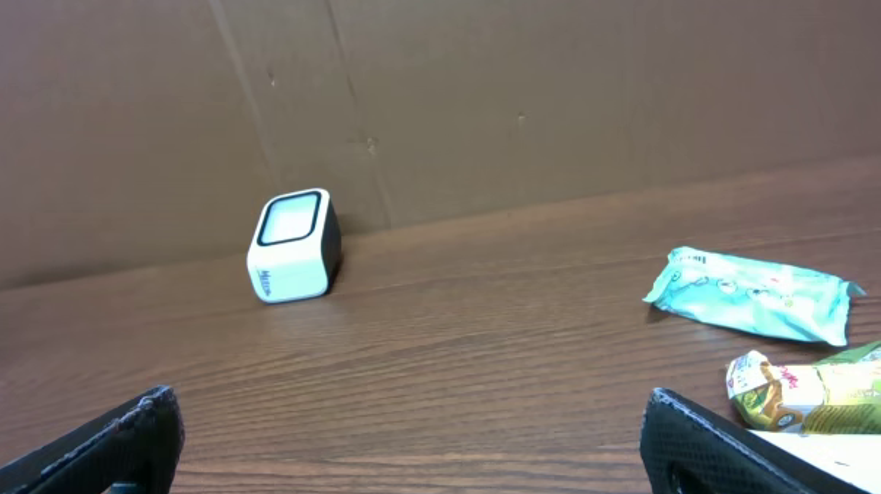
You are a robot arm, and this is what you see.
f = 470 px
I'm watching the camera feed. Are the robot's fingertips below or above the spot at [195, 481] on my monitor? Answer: above
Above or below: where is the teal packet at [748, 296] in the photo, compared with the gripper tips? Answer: above
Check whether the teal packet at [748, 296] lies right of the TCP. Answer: yep
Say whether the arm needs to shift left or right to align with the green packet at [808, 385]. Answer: right
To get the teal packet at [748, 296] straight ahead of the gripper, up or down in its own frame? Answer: down
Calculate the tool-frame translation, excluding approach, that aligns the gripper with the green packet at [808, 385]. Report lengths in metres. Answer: right by 0.203, down by 0.095
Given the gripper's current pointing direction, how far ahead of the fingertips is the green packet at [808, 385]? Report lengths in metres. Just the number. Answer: 0.116
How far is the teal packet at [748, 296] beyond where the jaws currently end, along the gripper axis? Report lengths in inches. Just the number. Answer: 8.3
